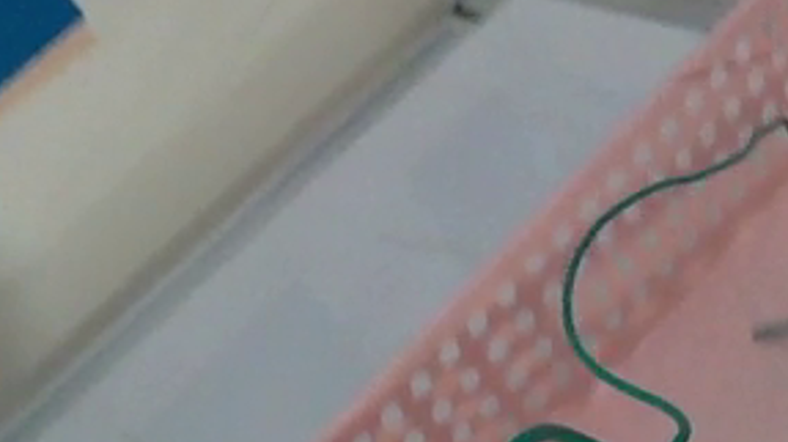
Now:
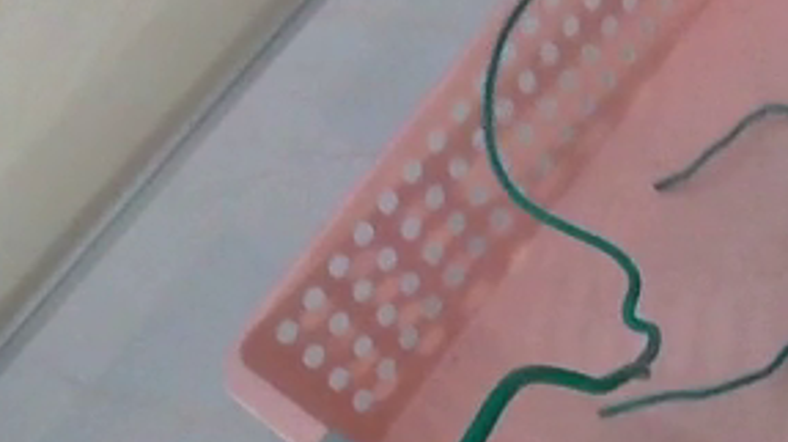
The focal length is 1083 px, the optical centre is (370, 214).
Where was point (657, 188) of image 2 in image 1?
[756, 337]
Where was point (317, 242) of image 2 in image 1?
[401, 358]
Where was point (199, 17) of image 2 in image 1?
[293, 75]
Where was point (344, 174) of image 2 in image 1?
[427, 265]
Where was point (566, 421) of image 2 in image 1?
out of view
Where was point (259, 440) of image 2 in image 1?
out of view
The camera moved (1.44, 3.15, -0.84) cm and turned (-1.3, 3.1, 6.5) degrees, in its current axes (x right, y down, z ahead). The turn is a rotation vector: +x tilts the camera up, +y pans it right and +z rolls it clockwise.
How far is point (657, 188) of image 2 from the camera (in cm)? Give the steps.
In image 1: (756, 337)
Lens distortion: small
Corrected for the turn = (756, 337) rotated by (1.3, -3.1, -6.5) degrees = (700, 270)
Disparity in y = 270 - 188 = 82 px
Pixels from centre = 270 - 214 = 56 px
Depth = (focal length * move down - pixels from centre * move ahead) / disparity = (1083 * 3.15 - 56 * (-0.84)) / 82 = (3411.45 - (-47.04)) / 82 = 3458.49 / 82 = 42.2 cm
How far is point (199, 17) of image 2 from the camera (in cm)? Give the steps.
In image 1: (293, 75)
Lens distortion: small
Corrected for the turn = (293, 75) rotated by (1.3, -3.1, -6.5) degrees = (217, 62)
Disparity in y = 62 - 17 = 45 px
Pixels from centre = 62 - 214 = -152 px
Depth = (focal length * move down - pixels from centre * move ahead) / disparity = (1083 * 3.15 - (-152) * (-0.84)) / 45 = (3411.45 - 127.68) / 45 = 3283.77 / 45 = 73.0 cm
